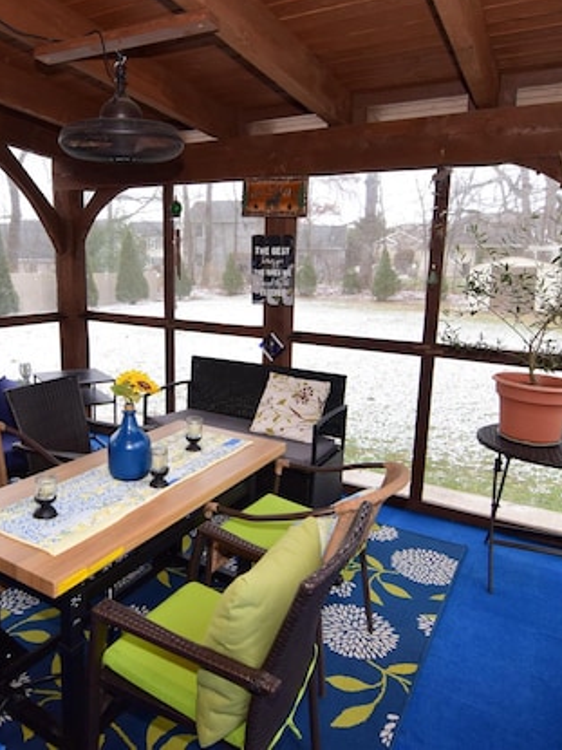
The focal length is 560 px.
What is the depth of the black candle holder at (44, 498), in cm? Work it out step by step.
Opposite edges: (45, 477), (45, 519)
Actual span ≈ 15.0 cm
Span in pixels = 519 − 477 = 42 px
Distance = focal length × actual span / span in pixels = 560 × 15.0 / 42 = 200.0 cm
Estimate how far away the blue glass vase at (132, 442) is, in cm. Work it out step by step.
Opposite edges: (129, 401), (129, 481)
Actual span ≈ 33.0 cm
Span in pixels = 481 − 401 = 80 px
Distance = focal length × actual span / span in pixels = 560 × 33.0 / 80 = 231.0 cm
